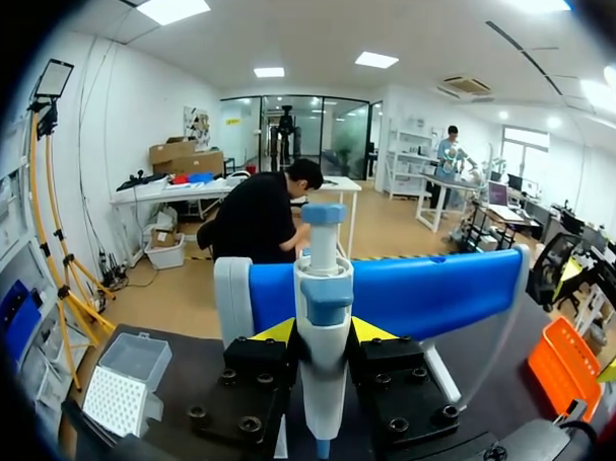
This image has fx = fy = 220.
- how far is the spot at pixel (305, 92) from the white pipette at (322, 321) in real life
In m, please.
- Around 5.85 m
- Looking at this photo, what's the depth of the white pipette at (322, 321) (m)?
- Around 0.08 m
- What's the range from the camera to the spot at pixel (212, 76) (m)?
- Around 3.33 m
